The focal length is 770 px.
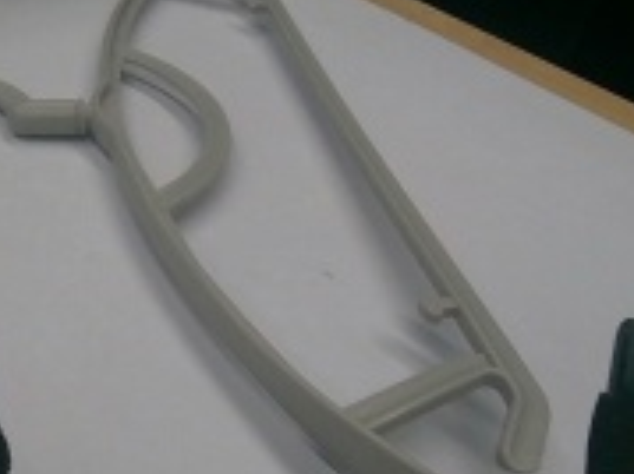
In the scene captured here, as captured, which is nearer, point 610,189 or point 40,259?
point 40,259

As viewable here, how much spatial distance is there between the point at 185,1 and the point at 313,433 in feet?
0.95

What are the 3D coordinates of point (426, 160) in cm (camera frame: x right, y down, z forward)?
(4.5, -3.1, 33.4)

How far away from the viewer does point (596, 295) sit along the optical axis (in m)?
0.28

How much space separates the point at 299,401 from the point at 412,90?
23.0cm

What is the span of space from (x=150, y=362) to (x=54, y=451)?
0.04 metres

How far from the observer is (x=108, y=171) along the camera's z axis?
0.883 ft

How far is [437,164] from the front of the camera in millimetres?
334

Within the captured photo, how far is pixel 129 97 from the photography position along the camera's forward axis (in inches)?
12.50

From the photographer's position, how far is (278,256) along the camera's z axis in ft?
0.83

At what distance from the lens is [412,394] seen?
208 millimetres

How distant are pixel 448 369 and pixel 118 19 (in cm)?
24.2

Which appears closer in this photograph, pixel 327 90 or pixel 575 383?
pixel 575 383

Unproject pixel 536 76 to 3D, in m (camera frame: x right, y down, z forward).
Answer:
(0.126, -0.093, 0.478)

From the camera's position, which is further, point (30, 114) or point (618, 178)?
point (618, 178)

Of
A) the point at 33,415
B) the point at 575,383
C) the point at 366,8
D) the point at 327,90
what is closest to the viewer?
the point at 33,415

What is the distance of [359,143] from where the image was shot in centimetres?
32.3

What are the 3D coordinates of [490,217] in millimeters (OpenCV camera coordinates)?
(66, -7, 308)

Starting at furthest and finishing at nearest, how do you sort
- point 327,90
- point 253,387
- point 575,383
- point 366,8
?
point 366,8 > point 327,90 > point 575,383 > point 253,387

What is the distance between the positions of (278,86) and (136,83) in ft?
0.22

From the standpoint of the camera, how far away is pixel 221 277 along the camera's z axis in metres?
0.24

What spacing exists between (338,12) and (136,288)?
0.28 meters

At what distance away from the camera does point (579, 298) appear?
0.914ft
